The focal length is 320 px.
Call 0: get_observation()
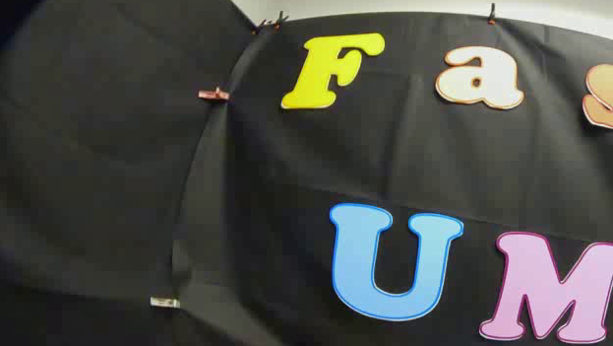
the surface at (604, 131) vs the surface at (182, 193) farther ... The surface at (182, 193)
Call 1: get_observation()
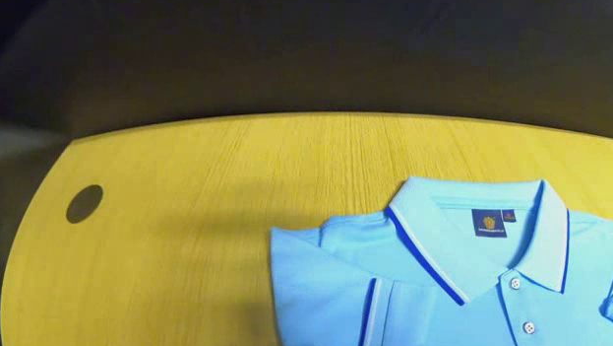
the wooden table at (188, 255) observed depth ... 23.0 cm
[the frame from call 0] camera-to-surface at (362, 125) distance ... 83.8 cm
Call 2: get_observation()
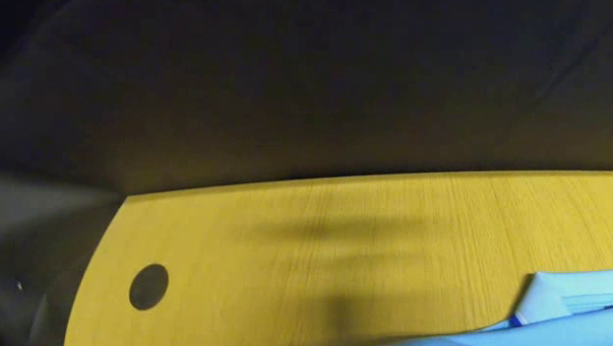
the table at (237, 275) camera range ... 26.3 cm
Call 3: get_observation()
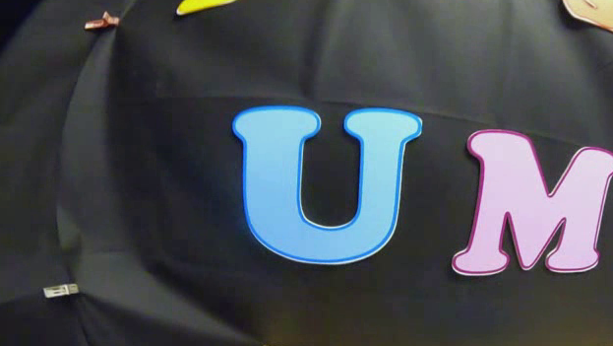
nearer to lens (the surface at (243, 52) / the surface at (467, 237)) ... The surface at (467, 237)
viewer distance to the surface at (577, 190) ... 41.5 cm
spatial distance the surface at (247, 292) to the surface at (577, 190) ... 71.0 cm
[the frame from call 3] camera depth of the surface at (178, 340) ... 64.1 cm
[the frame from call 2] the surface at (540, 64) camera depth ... 15.1 cm
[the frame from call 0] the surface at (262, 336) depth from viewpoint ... 83.8 cm
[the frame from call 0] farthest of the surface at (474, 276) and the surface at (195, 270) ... The surface at (195, 270)
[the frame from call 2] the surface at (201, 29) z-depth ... 17.5 cm
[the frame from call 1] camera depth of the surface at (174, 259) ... 22.9 cm
